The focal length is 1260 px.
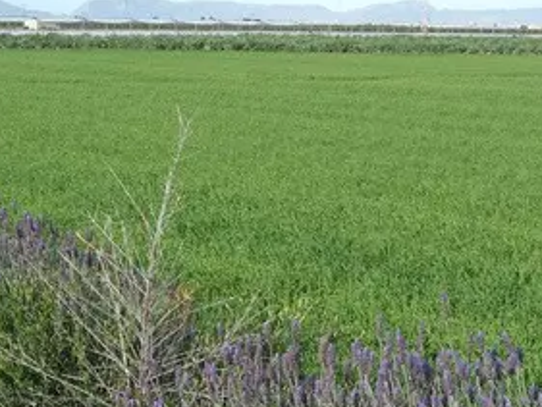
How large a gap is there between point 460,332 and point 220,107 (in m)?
24.3

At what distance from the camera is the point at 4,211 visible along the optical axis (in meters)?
6.22

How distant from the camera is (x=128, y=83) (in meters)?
42.3

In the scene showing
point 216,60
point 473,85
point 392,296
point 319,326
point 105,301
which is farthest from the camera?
point 216,60

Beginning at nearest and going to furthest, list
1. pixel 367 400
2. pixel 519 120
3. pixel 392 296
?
1. pixel 367 400
2. pixel 392 296
3. pixel 519 120

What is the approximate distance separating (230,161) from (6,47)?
198ft

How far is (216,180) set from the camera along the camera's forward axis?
17.7 m

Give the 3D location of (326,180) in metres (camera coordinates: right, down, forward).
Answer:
(0.79, -0.33, 18.16)

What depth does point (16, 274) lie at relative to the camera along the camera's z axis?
5238 millimetres

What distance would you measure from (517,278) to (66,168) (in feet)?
30.7

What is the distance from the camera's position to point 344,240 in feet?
41.7

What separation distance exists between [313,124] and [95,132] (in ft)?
17.5

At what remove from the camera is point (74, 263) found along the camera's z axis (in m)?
4.94

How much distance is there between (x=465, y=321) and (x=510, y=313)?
1.58 ft

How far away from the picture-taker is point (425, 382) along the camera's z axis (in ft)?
13.1

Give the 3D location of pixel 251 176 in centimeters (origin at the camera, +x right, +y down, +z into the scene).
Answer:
(-28, -39, 1812)

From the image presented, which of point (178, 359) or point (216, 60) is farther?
point (216, 60)

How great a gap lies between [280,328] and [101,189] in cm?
1036

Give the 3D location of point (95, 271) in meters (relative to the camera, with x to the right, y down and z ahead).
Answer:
(-0.74, 0.29, 5.30)

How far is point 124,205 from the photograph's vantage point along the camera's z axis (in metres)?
14.7

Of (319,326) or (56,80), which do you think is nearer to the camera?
(319,326)

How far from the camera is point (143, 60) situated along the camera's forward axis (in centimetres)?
6235

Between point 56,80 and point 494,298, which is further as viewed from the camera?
point 56,80
